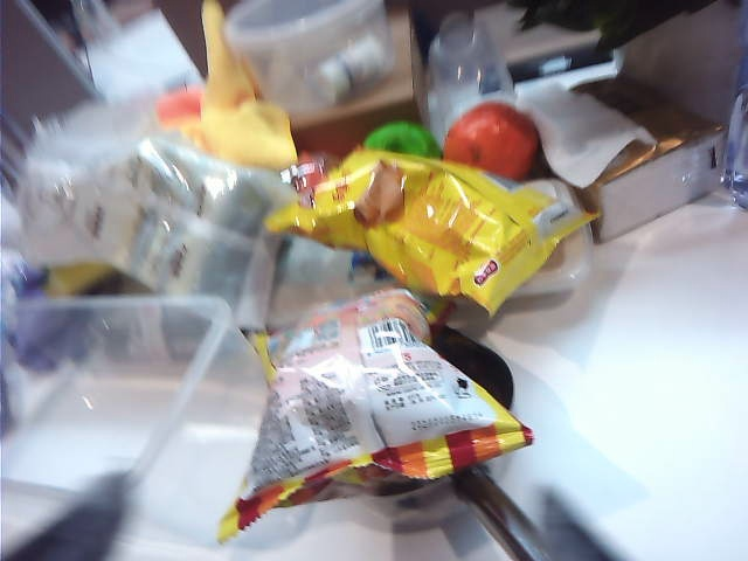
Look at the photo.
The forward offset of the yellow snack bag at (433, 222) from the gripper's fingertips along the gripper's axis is 245 mm.
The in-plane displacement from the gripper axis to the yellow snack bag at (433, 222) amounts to 37 mm to the right and 64 mm down.
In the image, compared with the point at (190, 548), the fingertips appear higher.
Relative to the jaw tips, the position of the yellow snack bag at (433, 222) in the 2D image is higher.
